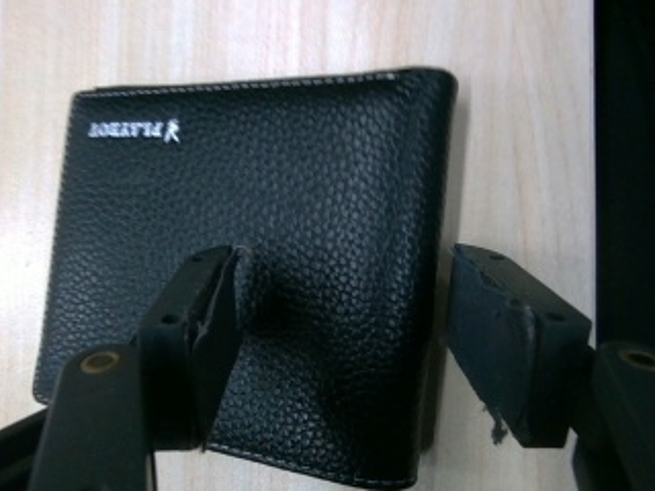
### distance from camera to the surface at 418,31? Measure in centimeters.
12.1 cm

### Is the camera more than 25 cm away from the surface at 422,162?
no

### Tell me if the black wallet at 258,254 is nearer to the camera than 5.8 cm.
no

